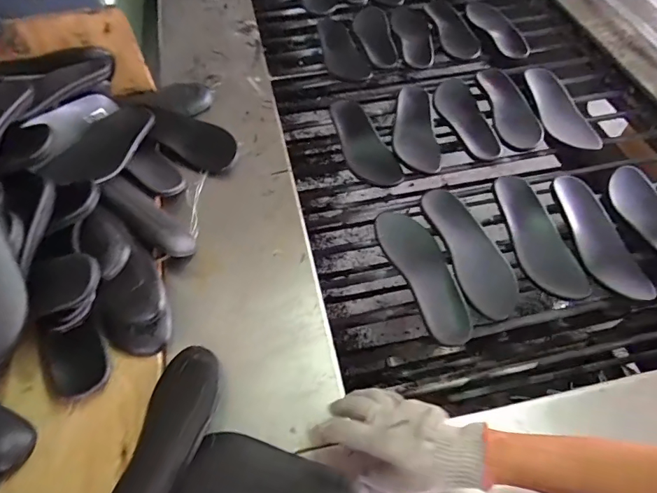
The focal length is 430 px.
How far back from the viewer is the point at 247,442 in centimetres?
53.5

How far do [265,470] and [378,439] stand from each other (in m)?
0.171

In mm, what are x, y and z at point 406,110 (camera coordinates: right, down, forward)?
(159, -277, 873)

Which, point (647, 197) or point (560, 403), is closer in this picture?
point (560, 403)

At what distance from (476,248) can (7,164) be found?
72.2 cm

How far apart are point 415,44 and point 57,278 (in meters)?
0.902

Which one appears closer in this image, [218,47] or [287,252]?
[287,252]

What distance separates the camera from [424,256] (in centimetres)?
70.6

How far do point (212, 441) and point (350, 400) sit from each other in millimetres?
192

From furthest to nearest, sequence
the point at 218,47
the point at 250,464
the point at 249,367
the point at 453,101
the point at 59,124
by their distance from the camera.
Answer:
the point at 218,47, the point at 453,101, the point at 59,124, the point at 249,367, the point at 250,464

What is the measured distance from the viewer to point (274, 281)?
66.4cm

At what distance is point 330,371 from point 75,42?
0.754 meters

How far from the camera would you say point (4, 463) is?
19.81 inches

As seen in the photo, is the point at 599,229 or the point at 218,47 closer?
the point at 599,229

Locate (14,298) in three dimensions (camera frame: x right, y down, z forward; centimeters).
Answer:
(-38.3, 6.4, 51.3)

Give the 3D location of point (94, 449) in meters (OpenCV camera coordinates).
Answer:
(-0.293, 0.253, 0.528)

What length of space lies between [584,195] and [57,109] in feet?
3.158

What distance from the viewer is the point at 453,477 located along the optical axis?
411 mm

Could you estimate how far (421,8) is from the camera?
109.1 cm

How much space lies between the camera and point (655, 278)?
71.9 centimetres

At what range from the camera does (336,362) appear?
0.604 metres

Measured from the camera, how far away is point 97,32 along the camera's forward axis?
78.4cm

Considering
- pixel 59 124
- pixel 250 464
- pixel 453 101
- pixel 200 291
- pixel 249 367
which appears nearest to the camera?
pixel 250 464
